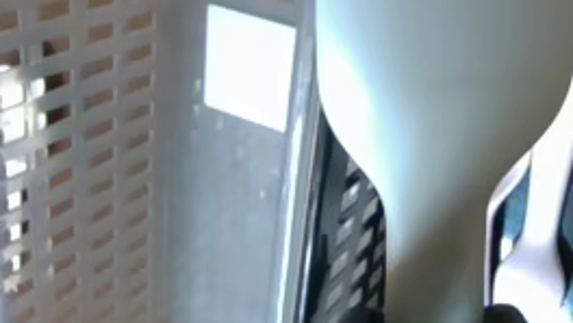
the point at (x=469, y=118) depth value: 0.09 m
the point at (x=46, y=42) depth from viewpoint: 0.25 m
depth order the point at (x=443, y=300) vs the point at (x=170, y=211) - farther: the point at (x=170, y=211)
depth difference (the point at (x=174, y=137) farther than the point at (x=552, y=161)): 0.10 m
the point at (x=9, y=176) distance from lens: 0.26 m
